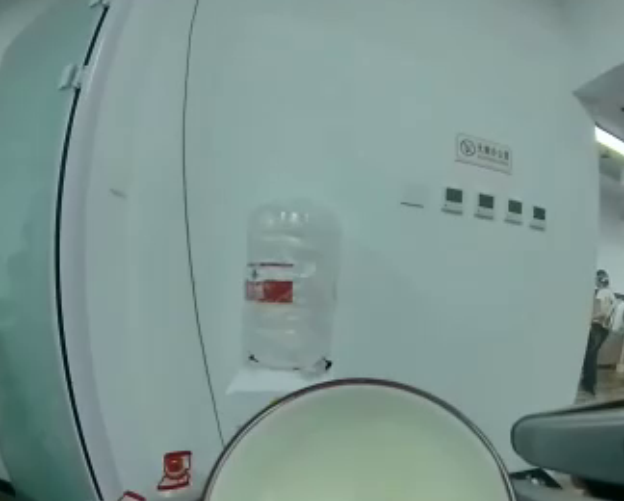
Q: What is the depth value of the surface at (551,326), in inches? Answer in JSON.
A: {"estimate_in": 38.8}
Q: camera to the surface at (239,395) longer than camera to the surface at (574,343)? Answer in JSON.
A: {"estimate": false}
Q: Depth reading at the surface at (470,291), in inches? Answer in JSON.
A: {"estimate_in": 39.2}
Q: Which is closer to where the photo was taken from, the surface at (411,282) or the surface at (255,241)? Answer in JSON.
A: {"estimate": "surface at (255,241)"}
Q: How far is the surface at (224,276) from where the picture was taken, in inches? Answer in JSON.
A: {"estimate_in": 38.6}
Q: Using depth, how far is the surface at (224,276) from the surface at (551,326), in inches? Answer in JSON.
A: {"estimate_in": 53.1}
